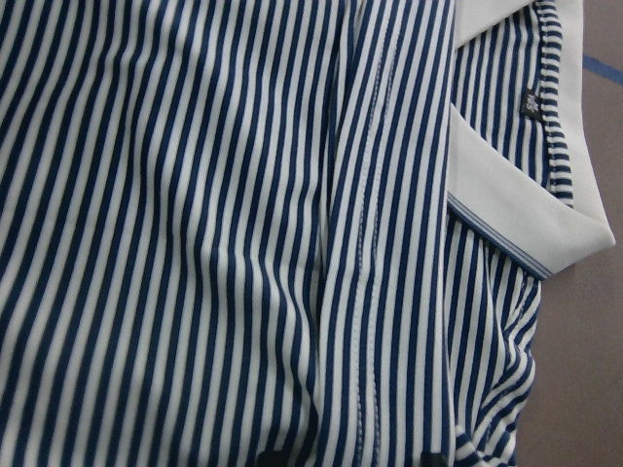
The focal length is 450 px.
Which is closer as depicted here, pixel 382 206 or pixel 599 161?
pixel 382 206

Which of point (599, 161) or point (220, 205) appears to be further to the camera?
point (599, 161)

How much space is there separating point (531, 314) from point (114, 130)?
0.194m

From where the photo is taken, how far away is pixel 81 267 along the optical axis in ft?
0.503

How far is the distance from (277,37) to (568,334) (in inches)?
7.58

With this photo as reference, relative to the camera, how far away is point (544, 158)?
22.5cm

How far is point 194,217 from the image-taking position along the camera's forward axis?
0.544 feet

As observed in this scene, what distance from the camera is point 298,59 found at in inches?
7.80

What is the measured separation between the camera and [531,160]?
0.225 meters

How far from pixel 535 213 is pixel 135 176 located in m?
0.174

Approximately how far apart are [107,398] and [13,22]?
0.139 meters

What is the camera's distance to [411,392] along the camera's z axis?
164 millimetres

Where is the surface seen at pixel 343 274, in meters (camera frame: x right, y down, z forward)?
(0.012, 0.017, 0.174)

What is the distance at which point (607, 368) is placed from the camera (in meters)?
0.217

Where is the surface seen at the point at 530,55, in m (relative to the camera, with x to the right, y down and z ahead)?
(0.117, -0.095, 0.242)

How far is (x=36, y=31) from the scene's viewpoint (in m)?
0.166

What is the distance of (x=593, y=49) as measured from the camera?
0.892 ft

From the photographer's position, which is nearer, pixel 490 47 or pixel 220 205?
pixel 220 205

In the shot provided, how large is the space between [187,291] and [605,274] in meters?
0.208

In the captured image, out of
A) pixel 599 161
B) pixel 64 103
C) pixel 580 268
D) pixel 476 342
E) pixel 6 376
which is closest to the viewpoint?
pixel 6 376

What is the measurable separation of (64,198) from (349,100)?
0.118 meters

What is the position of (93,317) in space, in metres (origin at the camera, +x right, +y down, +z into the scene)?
(-0.073, 0.029, 0.150)

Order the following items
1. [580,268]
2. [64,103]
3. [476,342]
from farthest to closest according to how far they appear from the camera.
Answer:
[580,268] → [476,342] → [64,103]
